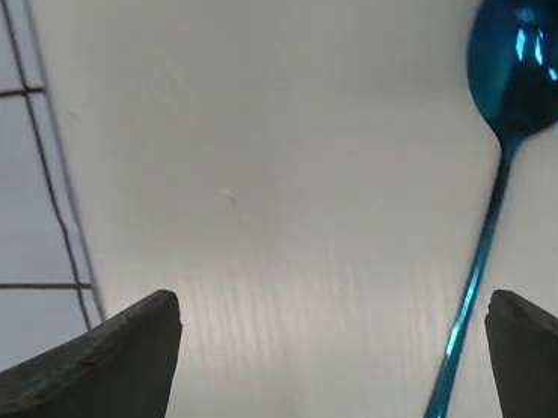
distance camera the spot at pixel (416, 343)
21.7 centimetres
Please compare the spot at pixel (356, 126) and the spot at pixel (53, 79) and say which is nearer to the camera.
The spot at pixel (356, 126)
Is the spot at pixel (159, 218) nearer the camera than the spot at pixel (444, 219), or is it the reverse?
The spot at pixel (444, 219)
The spot at pixel (318, 287) or the spot at pixel (518, 199), which one's closer?
The spot at pixel (518, 199)
